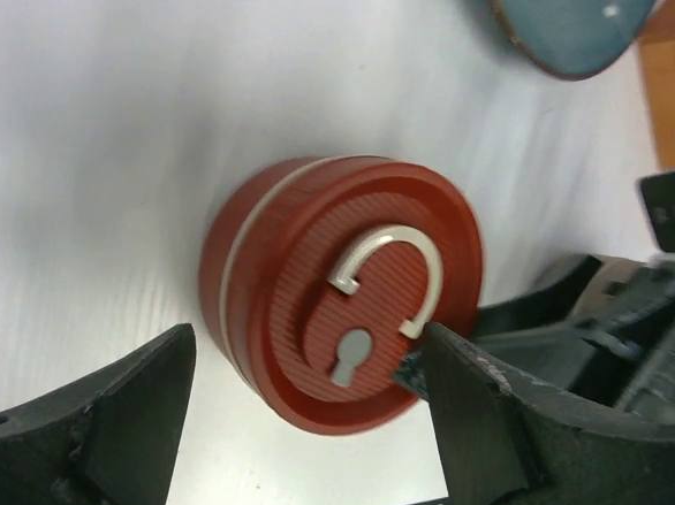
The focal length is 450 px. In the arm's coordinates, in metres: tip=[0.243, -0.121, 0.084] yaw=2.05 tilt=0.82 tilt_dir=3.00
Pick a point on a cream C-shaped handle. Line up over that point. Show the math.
Cream C-shaped handle: pixel (343, 275)
Going straight down, the gripper lands at: (279, 317)
Error right in the image ≈ 0.024 m
Error up in the image ≈ 0.013 m
Image right, in the arm's axes = (cos(yaw), sin(yaw)) = (cos(2.05), sin(2.05)) = (-0.461, 0.887)
Image up, in the arm's axes = (-sin(yaw), cos(yaw)) = (-0.887, -0.461)
Move = error right · image right + error up · image up = 0.024 · (-0.461, 0.887) + 0.013 · (-0.887, -0.461) = (-0.023, 0.015) m
New position = tip + move = (0.243, -0.121) + (-0.023, 0.015) = (0.220, -0.106) m
Length of the move = √((-0.023)² + 0.015²) = 0.027 m
Lined up to begin with (within 0.02 m)? 0.027 ≥ 0.02, so no
